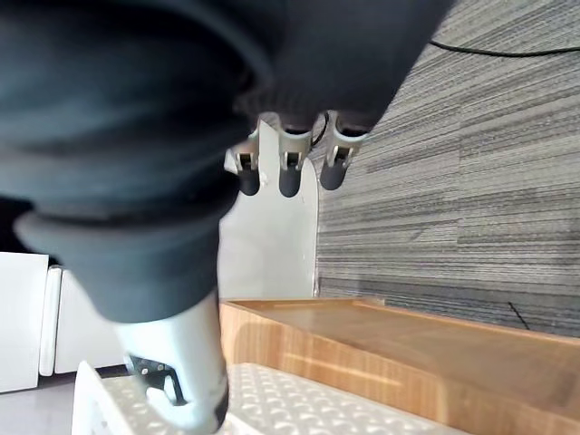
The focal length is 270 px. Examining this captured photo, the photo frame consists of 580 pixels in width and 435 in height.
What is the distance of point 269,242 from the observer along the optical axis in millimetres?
680

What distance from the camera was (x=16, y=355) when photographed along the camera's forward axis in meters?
0.38

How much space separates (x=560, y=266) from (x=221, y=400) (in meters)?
0.51

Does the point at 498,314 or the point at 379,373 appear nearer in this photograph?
the point at 379,373

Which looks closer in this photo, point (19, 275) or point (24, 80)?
point (24, 80)

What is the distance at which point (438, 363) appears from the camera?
19.8 cm

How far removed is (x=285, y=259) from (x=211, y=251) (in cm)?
65.2

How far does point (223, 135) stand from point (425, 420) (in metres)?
0.19

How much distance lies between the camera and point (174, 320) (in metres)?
0.07

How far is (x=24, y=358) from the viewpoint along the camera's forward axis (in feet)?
1.27

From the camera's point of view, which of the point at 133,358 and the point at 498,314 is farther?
the point at 498,314

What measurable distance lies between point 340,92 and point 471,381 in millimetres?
175

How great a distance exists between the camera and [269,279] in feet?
2.21

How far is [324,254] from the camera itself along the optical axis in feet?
2.42

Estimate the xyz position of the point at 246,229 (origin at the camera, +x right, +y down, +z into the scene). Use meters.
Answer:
(-0.085, 0.002, 0.637)

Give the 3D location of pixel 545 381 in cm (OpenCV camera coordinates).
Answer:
(17.9, 10.4, 18.2)

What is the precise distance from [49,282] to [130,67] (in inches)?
20.14

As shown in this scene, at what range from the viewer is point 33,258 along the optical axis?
16.90 inches

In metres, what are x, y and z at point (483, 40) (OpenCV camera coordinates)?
(0.365, -0.343, 0.491)

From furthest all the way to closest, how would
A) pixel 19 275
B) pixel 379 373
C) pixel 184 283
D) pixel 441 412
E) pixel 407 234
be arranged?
pixel 407 234 > pixel 19 275 > pixel 379 373 > pixel 441 412 > pixel 184 283

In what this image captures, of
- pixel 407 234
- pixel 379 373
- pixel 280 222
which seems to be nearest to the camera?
pixel 379 373

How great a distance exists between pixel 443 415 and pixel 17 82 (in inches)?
8.52

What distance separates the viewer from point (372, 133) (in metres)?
0.67
